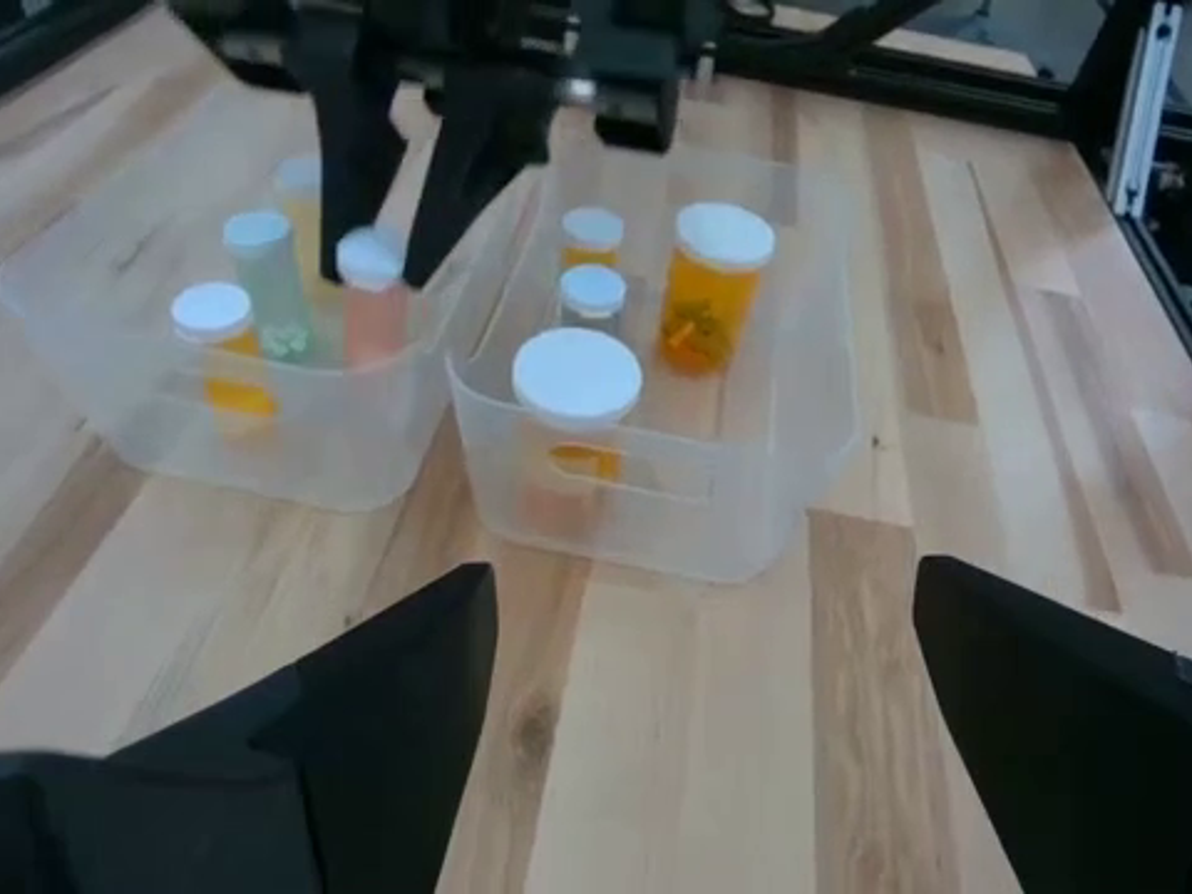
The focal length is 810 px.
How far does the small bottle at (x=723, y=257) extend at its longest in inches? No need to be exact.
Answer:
Around 3 inches, longest side.
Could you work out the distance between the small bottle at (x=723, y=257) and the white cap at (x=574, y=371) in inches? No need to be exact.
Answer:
Around 4 inches, point to point.
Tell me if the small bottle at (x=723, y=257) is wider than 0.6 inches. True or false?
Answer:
true
